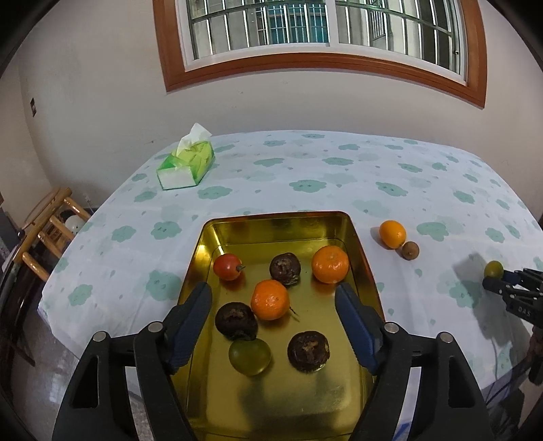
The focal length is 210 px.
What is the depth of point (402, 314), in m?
0.182
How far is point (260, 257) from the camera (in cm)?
26.0
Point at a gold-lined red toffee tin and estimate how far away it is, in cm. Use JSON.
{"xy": [278, 222], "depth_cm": 24.9}
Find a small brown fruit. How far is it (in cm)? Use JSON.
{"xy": [410, 250], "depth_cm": 22.1}
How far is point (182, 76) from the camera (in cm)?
67.2
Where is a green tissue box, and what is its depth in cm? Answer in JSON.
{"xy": [187, 166], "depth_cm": 38.6}
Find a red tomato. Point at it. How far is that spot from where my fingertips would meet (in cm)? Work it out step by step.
Where the fingertips would meet: at (272, 284), depth ~ 13.1 cm
Red tomato: at (228, 267), depth ~ 22.5 cm
Forward = object depth - fingertip depth = 22.5 - 13.1 = 9.4 cm
Right of the fingertips ~ -4.9 cm
Down from the fingertips ~ 0.7 cm
Total distance = sqrt(forward**2 + right**2 + down**2) = sqrt(9.4**2 + (-4.9)**2 + 0.7**2) = 10.6 cm
